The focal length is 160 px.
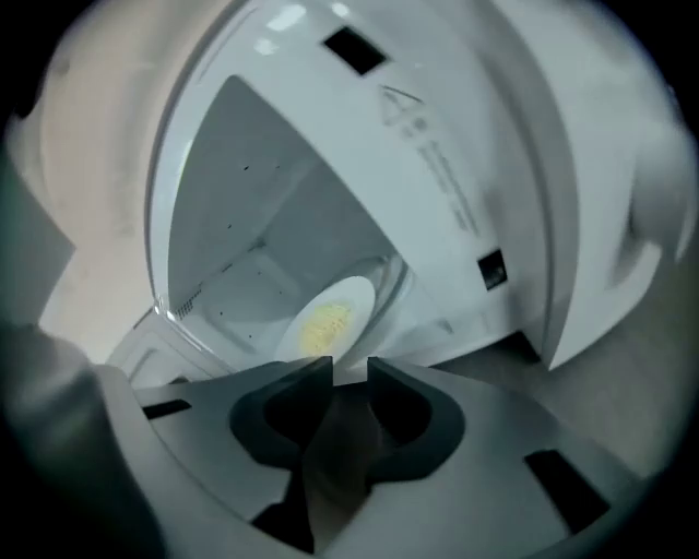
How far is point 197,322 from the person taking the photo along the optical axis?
19.9cm

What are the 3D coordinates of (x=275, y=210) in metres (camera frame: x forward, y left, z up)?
(0.304, 0.143, 0.139)

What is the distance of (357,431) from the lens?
0.13 m

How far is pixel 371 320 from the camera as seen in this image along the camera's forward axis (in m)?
0.16

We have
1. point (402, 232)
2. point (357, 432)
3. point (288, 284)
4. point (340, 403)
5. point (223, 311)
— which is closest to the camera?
point (402, 232)

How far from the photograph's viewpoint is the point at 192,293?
20.5 centimetres

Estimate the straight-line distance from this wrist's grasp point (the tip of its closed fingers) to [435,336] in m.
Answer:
0.07

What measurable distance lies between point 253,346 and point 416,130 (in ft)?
1.09

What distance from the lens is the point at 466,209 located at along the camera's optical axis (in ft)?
0.16

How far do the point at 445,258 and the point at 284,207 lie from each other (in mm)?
330

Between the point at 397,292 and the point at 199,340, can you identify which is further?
the point at 199,340

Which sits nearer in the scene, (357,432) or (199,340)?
(357,432)

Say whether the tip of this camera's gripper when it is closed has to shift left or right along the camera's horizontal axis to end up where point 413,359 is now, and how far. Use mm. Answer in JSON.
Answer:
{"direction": "right", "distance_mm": 57}

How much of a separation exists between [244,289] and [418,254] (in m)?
0.34

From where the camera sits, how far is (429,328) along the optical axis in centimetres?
10.7

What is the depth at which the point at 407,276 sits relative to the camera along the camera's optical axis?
0.16m

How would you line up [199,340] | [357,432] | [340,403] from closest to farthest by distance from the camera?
[357,432] < [340,403] < [199,340]

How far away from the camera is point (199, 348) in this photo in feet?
0.62

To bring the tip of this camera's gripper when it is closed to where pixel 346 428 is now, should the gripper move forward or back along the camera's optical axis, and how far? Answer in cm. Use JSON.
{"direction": "forward", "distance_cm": 3.3}

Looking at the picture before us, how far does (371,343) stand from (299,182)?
0.943ft

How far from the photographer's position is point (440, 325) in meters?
0.10

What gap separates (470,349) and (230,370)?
0.31 meters

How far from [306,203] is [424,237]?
0.980 ft

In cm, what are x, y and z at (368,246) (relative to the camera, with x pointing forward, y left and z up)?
(33.6, -4.4, 6.8)

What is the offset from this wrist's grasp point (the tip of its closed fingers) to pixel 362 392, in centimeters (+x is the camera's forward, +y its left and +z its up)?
(5.3, -2.3, -7.0)

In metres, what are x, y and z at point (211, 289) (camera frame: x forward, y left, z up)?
(0.238, 0.233, -0.018)
